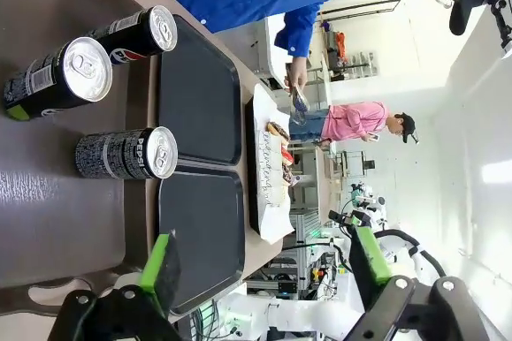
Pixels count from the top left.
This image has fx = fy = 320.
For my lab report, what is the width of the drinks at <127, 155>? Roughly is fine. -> About 5 centimeters.
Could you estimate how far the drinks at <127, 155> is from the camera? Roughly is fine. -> Around 29 centimeters.
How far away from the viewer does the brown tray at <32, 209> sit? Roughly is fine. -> I'd estimate 27 centimeters.
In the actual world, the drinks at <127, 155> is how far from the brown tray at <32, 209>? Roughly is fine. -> About 12 centimeters, straight-line.
